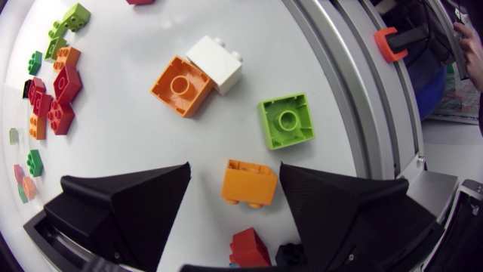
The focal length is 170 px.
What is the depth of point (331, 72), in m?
0.119
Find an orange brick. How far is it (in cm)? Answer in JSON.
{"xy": [249, 183], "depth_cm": 9.5}
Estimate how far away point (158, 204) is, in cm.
6.8
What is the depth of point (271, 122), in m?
0.121
